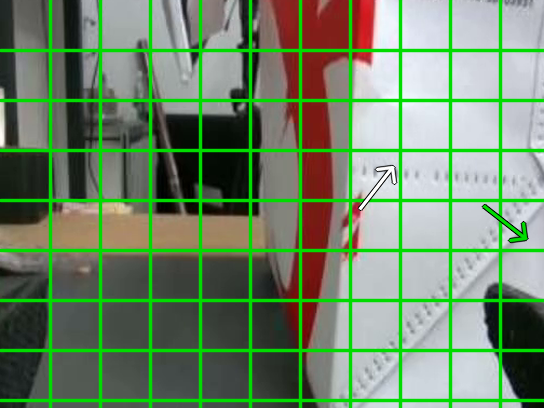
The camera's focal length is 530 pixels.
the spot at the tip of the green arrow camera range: 25.1 cm
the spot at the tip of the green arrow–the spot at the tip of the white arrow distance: 7.0 cm
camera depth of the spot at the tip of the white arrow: 23.6 cm
